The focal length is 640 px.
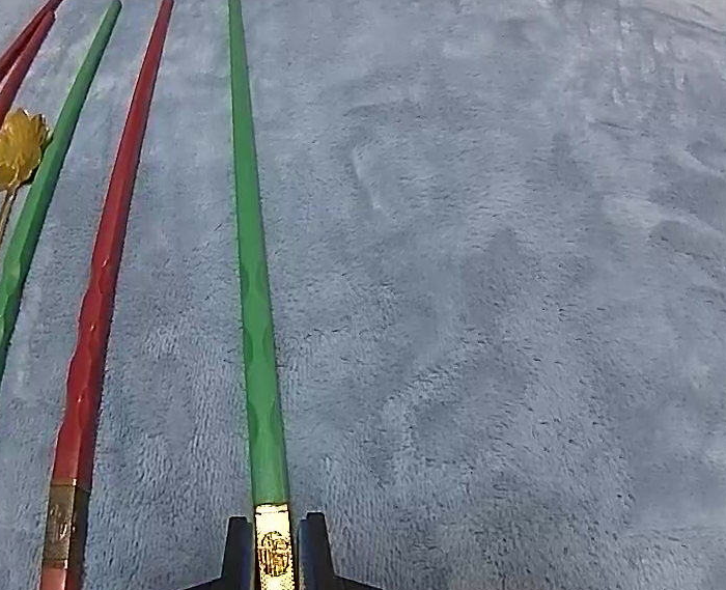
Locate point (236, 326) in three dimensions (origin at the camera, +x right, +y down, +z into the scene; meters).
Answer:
(-0.030, 0.007, 0.150)

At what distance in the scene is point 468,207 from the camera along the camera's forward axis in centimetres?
17.0

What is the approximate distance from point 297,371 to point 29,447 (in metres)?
0.066

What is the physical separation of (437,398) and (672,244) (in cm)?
8.3

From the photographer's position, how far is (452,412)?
13.7cm

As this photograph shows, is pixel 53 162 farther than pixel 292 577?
Yes

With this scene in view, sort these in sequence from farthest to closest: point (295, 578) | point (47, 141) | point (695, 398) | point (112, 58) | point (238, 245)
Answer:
point (112, 58) > point (47, 141) > point (238, 245) > point (695, 398) > point (295, 578)

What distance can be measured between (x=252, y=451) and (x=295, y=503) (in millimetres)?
14

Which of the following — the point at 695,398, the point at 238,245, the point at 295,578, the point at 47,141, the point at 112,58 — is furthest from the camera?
the point at 112,58

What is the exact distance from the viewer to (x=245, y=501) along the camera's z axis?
12.6 centimetres

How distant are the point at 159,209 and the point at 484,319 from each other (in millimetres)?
92

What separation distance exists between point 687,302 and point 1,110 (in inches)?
9.02

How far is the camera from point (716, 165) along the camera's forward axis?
0.183 meters

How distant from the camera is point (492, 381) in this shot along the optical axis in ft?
0.463

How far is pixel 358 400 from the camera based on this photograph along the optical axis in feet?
0.455

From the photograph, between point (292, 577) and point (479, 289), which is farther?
point (479, 289)

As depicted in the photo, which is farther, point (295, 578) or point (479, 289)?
point (479, 289)

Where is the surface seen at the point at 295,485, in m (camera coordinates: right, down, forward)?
(-0.014, 0.039, 0.128)

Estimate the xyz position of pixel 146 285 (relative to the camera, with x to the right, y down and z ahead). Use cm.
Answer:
(-5.4, -0.3, 15.7)

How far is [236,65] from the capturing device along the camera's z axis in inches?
8.17

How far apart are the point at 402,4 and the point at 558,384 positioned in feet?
0.528

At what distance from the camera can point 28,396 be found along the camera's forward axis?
139 millimetres

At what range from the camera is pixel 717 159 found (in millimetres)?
185
